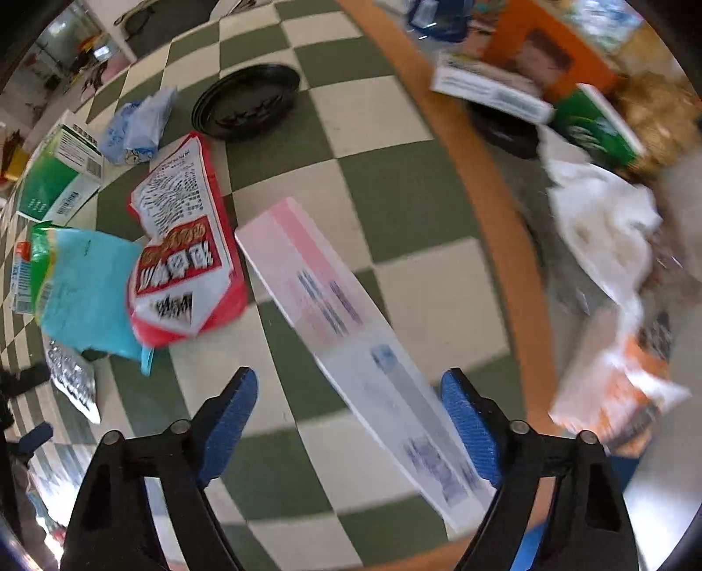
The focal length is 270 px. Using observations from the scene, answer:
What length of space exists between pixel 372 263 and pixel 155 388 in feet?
0.581

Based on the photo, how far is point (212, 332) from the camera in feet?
0.507

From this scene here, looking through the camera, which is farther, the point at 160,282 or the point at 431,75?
the point at 431,75

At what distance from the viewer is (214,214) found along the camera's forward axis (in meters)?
0.140

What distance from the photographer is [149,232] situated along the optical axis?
0.470 ft

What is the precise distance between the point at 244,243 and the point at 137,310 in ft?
0.258

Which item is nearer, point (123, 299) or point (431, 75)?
point (123, 299)

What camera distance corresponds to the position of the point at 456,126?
0.165 m

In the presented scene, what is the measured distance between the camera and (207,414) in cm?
7.1

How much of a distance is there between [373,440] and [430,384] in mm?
50

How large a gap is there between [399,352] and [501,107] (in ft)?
0.630

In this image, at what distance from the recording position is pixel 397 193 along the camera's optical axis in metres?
0.161

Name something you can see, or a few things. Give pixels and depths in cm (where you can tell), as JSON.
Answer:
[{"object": "black plastic tray", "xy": [246, 101], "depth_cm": 15.7}, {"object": "crumpled blue wrapper", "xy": [136, 123]}, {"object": "green box", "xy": [57, 175]}, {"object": "foil wrapper", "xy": [73, 377]}]

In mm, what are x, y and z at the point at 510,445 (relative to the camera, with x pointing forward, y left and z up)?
(60, -47, -43)

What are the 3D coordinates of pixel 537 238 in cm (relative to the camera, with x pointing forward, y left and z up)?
(15.7, -13.6, 4.3)

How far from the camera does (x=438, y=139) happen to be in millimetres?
164

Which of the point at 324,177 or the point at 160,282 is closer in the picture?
the point at 160,282

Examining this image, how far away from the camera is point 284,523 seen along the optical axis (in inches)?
5.77
